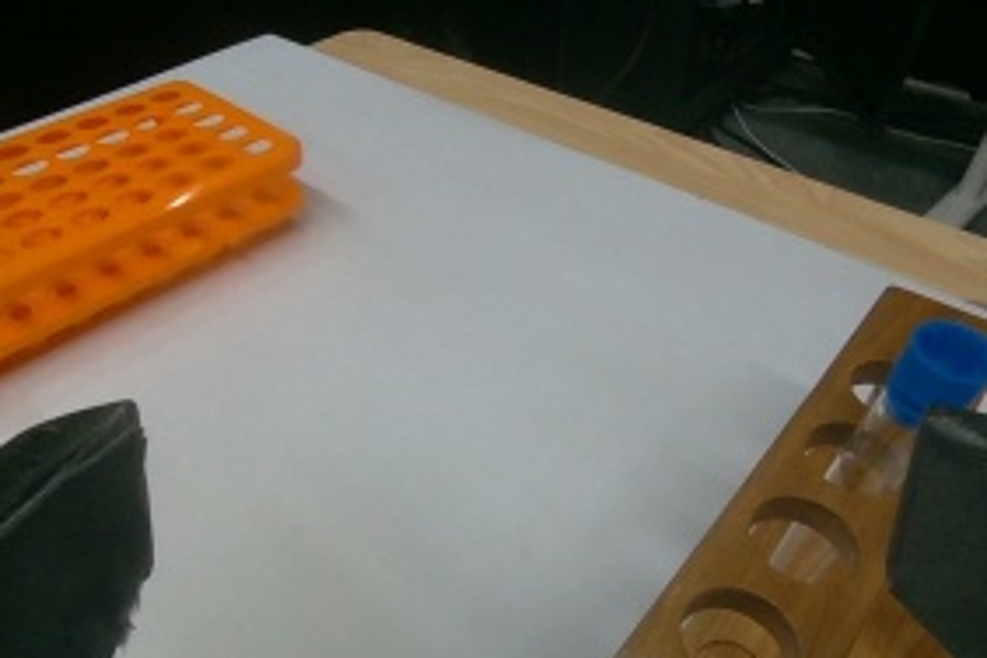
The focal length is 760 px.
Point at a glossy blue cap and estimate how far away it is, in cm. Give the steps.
Position in the image: (950, 365)
Edge pixels: (914, 426), (971, 326)
Size in the image = sqrt((971 - 914)^2 + (426 - 326)^2) = 115 px
Real size ≈ 2.2 cm
Depth = focal length * real size / size in the image = 760 * 2.2 / 115 = 14.5 cm
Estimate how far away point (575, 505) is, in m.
0.277
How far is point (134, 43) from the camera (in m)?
1.151
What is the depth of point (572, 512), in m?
0.276
